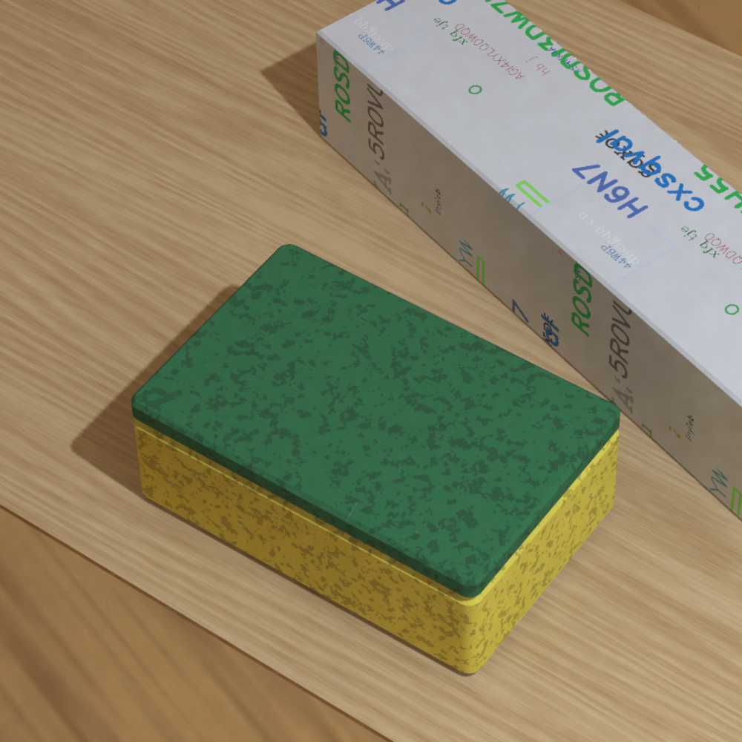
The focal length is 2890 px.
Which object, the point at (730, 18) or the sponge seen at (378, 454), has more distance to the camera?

the point at (730, 18)

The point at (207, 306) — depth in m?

0.720 meters

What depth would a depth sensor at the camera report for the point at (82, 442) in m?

0.691 meters

